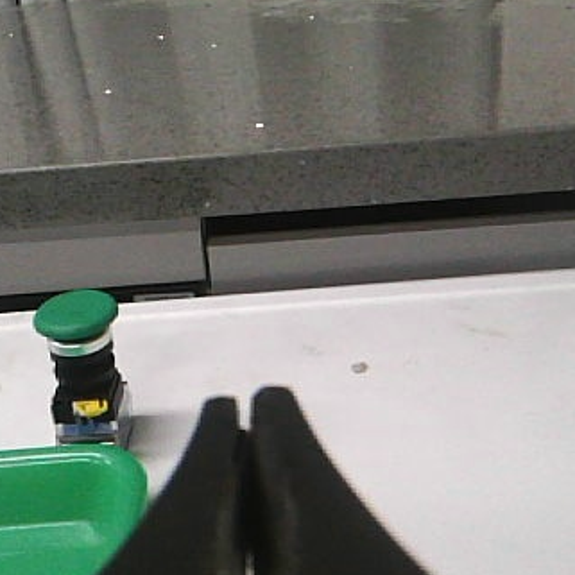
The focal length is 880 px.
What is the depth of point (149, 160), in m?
0.520
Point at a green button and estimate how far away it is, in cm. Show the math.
Location: (76, 317)
Edges: (34, 316), (115, 316)
Apparent size = 115 - 34 = 81 px
Actual size ~ 3.6 cm
Distance from the camera = focal length * actual size / apparent size = 880 * 3.6 / 81 = 39.1 cm
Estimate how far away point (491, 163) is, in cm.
51.4
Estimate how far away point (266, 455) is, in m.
0.094
